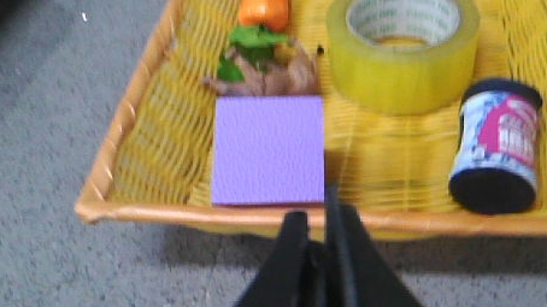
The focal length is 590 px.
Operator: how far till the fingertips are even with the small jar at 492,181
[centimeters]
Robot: 19.1 centimeters.
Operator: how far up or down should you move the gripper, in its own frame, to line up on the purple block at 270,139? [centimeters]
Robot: 6.6 centimeters down.
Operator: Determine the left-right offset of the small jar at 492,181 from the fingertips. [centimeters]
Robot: 9.5 centimeters right.
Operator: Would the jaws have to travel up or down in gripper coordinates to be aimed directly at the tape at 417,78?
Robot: Down.
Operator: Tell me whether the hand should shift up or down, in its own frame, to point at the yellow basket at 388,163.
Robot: Down.
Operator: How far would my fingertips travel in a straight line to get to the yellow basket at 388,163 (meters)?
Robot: 0.279 meters.
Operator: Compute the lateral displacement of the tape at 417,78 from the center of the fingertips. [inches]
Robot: 2.6 inches right.
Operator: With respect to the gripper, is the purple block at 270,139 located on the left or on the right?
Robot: Left.
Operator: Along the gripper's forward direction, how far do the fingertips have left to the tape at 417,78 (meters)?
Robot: 0.277 meters.
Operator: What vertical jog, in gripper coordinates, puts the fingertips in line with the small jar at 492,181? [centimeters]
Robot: 9.0 centimeters down.
